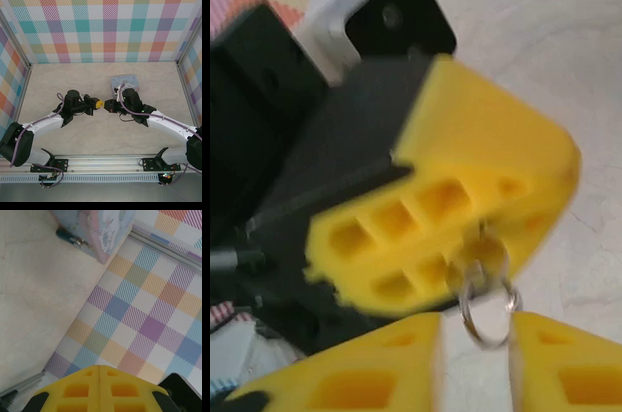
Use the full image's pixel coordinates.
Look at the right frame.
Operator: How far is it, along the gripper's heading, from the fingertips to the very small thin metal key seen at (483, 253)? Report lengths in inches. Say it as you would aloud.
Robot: One inch.
